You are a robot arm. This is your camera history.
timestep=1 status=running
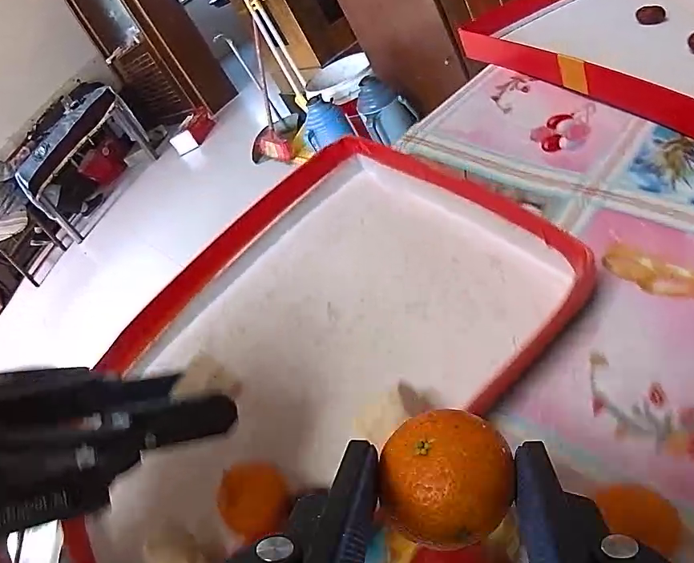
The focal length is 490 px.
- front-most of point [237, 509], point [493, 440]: point [493, 440]
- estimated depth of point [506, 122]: 32.7 centimetres
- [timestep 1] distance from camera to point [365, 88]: 155.3 centimetres
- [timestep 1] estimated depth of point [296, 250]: 31.9 centimetres
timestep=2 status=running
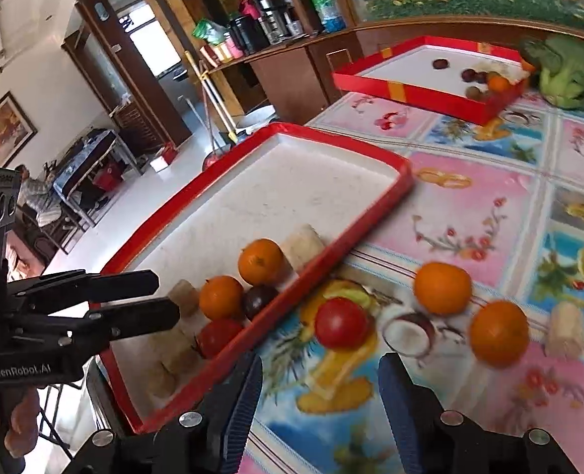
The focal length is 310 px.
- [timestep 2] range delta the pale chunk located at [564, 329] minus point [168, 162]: -305.5 centimetres
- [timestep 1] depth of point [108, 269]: 260.5 centimetres
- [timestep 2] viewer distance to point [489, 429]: 11.1 centimetres
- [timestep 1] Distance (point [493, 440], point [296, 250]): 22.9 centimetres
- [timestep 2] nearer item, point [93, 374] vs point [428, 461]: point [428, 461]
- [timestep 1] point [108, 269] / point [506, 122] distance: 272.2 centimetres
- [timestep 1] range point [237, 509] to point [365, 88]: 155.2 centimetres
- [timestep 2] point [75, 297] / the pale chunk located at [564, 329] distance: 29.7 centimetres
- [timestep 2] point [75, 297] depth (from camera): 17.2 centimetres
